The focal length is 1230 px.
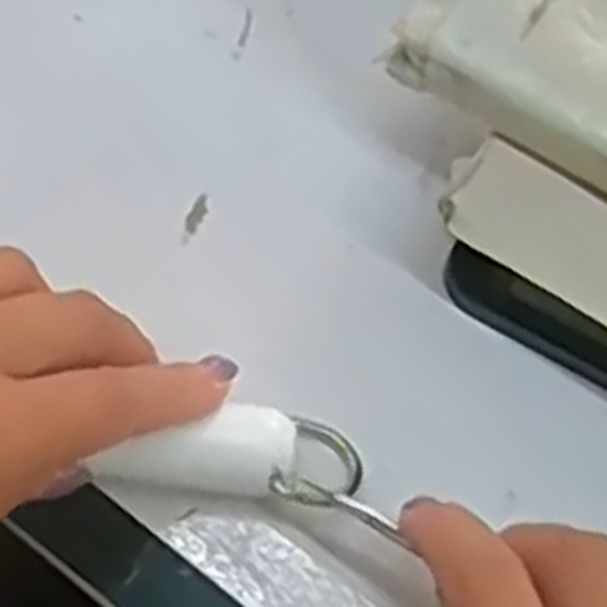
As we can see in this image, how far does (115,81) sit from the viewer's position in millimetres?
405

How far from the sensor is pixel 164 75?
40.7 cm

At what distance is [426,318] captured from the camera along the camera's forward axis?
1.244 feet

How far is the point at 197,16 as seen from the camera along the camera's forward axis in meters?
0.42

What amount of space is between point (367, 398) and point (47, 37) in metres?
0.16

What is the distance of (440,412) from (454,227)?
0.189 feet

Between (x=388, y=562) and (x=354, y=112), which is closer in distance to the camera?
(x=388, y=562)

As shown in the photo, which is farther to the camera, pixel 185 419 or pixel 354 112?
pixel 354 112

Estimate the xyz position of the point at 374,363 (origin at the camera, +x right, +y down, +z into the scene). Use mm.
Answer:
(22, 18, 376)

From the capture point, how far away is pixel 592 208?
1.173ft

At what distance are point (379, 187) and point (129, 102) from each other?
0.09m

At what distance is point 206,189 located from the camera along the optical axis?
1.286ft

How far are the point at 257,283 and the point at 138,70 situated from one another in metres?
0.09

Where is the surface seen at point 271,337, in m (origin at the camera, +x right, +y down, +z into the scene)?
(-0.010, 0.010, 0.378)

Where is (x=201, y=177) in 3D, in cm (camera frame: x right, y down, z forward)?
(-3.3, -4.1, 39.3)

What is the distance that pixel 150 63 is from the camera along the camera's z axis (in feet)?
1.34

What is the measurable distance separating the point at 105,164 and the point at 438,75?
110 millimetres

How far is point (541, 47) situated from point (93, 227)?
0.15 meters

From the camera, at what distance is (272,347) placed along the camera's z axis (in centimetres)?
37.7

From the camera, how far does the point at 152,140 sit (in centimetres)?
39.7
